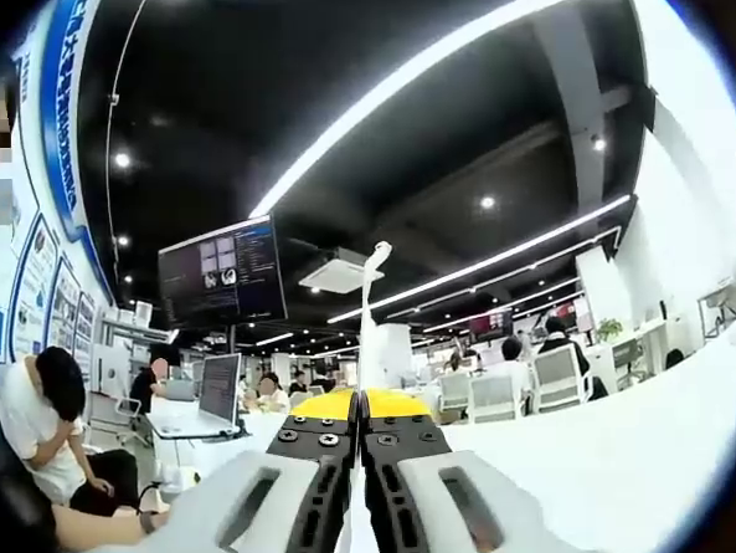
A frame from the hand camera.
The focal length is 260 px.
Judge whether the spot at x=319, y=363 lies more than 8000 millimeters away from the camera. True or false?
False.

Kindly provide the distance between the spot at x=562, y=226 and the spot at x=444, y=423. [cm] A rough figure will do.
Approximately 357 centimeters.

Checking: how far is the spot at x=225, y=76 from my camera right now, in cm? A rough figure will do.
Approximately 139 centimeters.

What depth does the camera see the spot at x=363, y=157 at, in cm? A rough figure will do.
Approximately 243 centimeters.

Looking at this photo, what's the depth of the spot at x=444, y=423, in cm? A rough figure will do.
Approximately 345 centimeters.

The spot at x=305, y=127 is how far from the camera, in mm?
Approximately 2030 millimeters.

